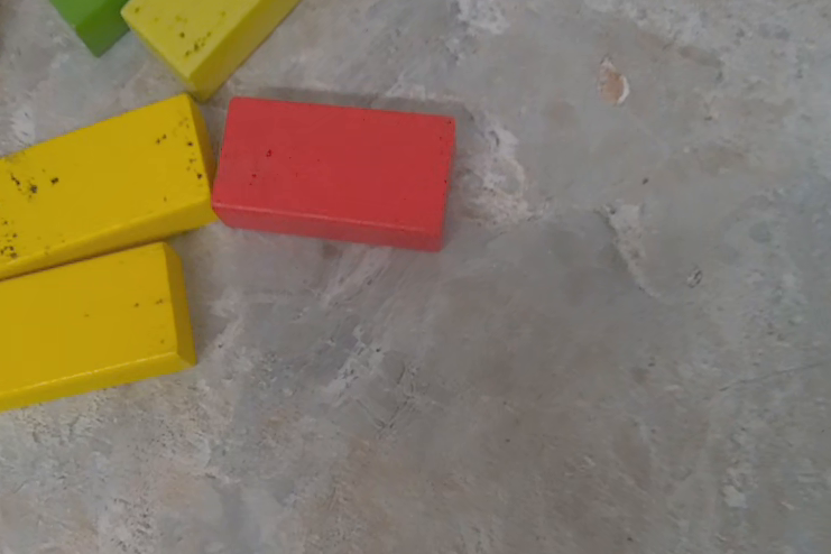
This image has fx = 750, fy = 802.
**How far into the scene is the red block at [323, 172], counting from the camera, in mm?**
Approx. 197 millimetres.

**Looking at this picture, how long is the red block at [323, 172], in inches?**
Approx. 2.4 inches.

